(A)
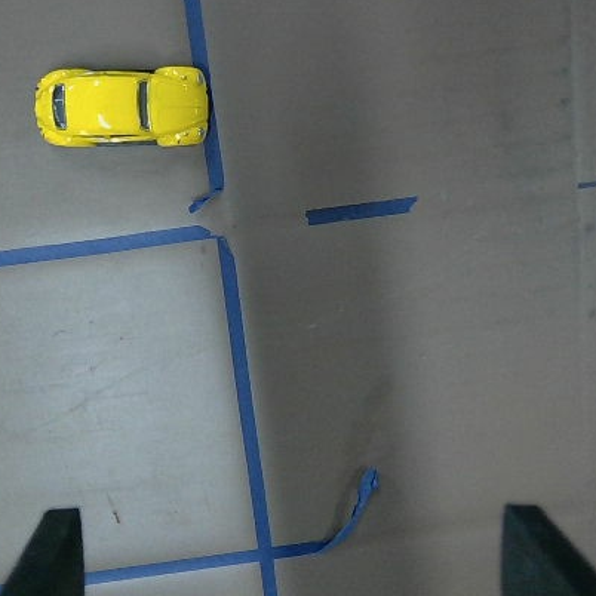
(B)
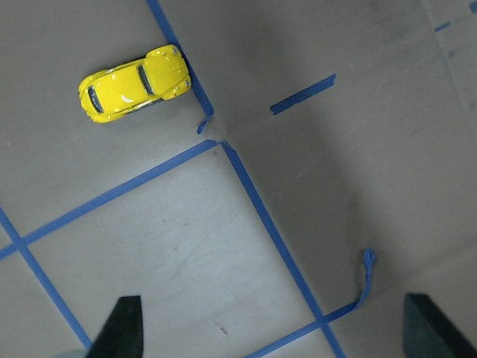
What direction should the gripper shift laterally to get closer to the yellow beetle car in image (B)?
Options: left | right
left
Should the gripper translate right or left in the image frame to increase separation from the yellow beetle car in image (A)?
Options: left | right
right
